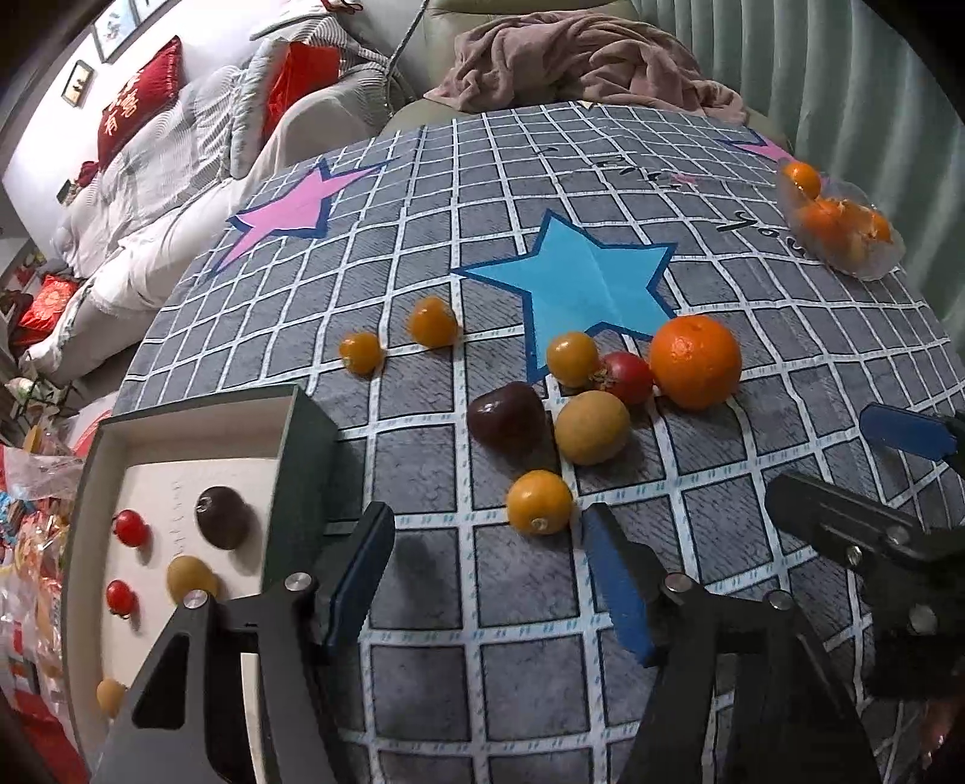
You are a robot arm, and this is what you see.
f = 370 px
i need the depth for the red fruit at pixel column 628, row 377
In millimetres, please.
That's 131 mm.
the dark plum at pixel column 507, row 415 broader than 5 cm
Nope.
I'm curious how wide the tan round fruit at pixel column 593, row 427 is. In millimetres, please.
28 mm
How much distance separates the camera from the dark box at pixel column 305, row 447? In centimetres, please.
About 12.9 cm from the camera.
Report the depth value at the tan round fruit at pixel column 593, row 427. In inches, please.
Maybe 4.8 in.
